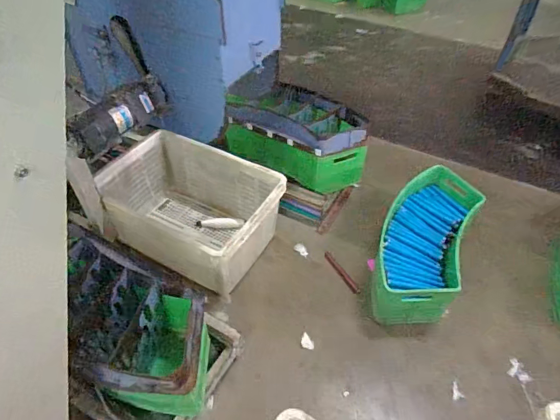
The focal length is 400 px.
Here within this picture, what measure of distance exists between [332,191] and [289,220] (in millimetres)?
218

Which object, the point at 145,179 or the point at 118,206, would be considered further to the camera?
the point at 145,179

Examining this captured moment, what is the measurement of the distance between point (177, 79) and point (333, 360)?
3.002 feet

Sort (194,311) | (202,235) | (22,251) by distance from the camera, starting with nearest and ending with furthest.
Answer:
(22,251) → (194,311) → (202,235)

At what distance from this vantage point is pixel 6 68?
46.8 cm

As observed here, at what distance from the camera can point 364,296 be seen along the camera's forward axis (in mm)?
1398

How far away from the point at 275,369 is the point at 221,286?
0.32m

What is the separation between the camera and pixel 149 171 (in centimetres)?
162.3

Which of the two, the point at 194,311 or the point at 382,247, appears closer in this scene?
the point at 194,311

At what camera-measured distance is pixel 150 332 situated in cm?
101.4

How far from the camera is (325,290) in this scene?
4.558ft

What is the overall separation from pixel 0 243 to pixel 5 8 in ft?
0.97

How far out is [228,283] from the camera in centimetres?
135.4

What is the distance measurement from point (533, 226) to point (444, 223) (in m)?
0.36

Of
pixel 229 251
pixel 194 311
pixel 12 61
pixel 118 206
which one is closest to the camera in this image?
pixel 12 61

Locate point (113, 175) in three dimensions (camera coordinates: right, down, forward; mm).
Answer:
(-580, -120, 1407)

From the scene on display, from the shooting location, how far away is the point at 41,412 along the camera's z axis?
731mm

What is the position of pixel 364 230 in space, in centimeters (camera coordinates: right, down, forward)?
(34.9, 8.5, 166.3)

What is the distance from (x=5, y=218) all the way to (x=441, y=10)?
2.25 meters

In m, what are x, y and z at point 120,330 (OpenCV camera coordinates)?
(-0.404, 0.306, 1.025)

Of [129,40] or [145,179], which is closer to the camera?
[129,40]

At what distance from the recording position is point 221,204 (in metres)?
1.60

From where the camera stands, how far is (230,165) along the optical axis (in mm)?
1496
